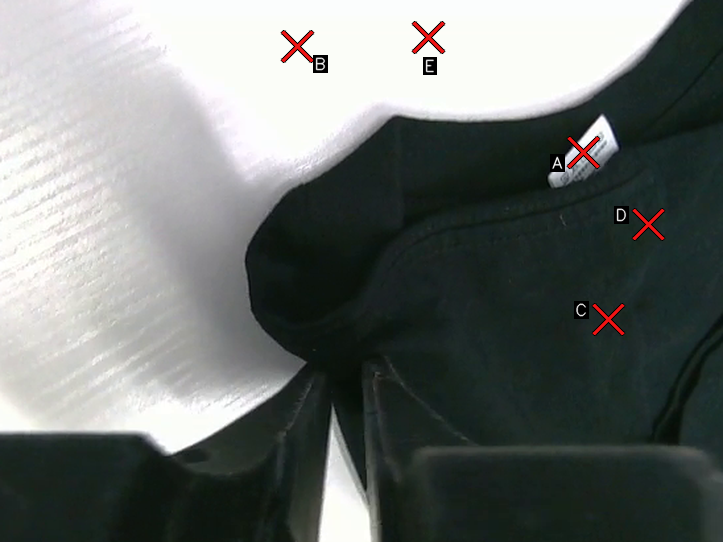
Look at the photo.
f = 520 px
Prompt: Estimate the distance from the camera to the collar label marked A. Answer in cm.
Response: 16

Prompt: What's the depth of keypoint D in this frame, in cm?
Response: 16

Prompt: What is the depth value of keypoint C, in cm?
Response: 17

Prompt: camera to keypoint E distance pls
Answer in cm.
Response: 14

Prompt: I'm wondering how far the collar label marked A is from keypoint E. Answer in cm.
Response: 6

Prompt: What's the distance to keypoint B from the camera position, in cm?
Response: 13

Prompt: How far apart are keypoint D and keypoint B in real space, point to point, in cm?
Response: 12

